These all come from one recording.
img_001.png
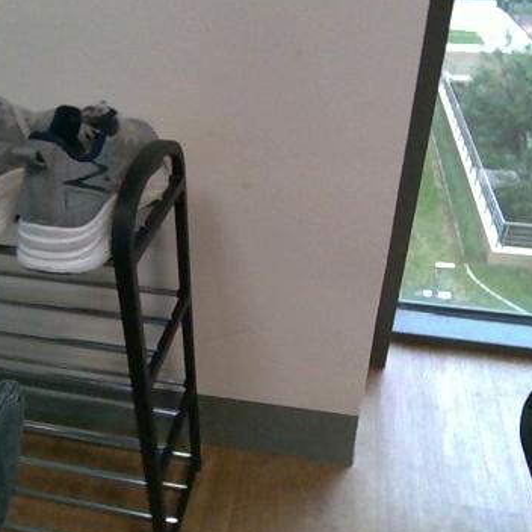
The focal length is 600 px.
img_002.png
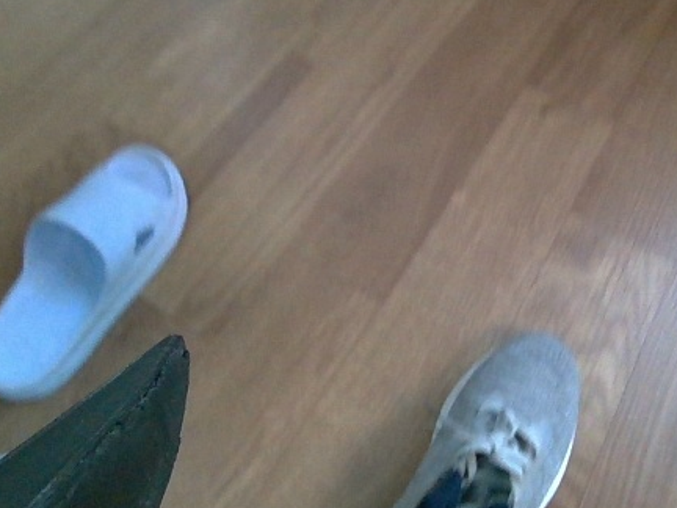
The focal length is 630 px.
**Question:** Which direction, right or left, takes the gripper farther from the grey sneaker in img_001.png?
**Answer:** Right.

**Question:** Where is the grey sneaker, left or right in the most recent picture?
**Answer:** Right.

